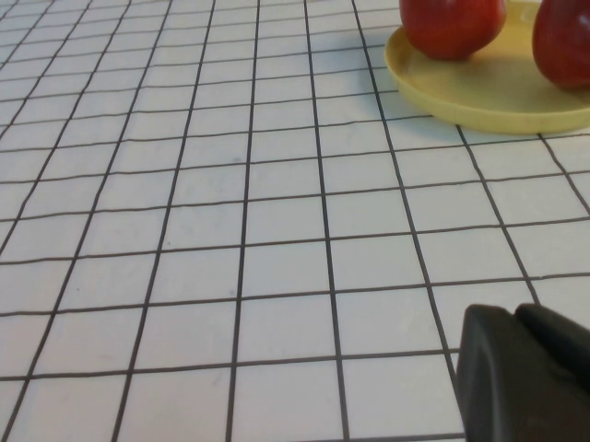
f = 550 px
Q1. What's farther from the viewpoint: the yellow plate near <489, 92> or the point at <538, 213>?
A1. The yellow plate near <489, 92>, it's more distant.

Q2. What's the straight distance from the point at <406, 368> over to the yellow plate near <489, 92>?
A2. 24.3 cm

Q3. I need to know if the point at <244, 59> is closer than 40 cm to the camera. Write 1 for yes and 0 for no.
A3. 0

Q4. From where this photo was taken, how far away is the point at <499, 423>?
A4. Roughly 7.3 cm from the viewpoint.

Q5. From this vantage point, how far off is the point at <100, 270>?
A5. Approximately 31.6 cm.

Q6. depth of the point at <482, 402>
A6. Roughly 7.8 cm.

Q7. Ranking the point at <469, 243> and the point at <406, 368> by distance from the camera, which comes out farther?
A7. The more distant is the point at <469, 243>.

